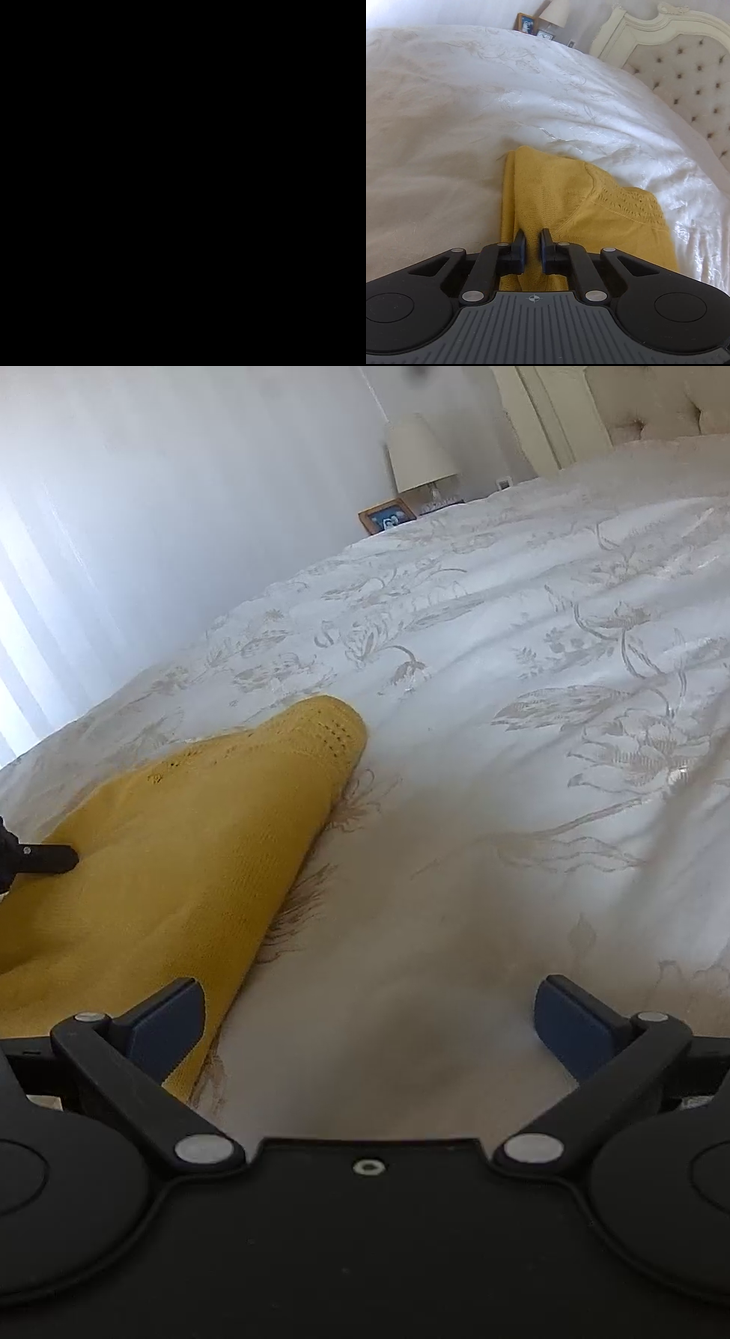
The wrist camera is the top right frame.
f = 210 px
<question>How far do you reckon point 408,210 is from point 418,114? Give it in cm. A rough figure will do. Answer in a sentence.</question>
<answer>Measured point to point, point 408,210 and point 418,114 are 12cm apart.</answer>
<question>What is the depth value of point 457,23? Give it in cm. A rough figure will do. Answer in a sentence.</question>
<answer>The depth of point 457,23 is 88cm.</answer>
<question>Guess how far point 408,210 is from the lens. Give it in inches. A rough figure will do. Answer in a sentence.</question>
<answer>From where the picture was taken, point 408,210 is about 5in away.</answer>
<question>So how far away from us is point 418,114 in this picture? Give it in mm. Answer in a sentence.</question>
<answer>From the viewpoint of this photo, point 418,114 is 182mm away.</answer>
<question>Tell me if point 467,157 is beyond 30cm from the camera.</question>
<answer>no</answer>
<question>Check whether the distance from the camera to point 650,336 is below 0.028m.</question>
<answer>no</answer>
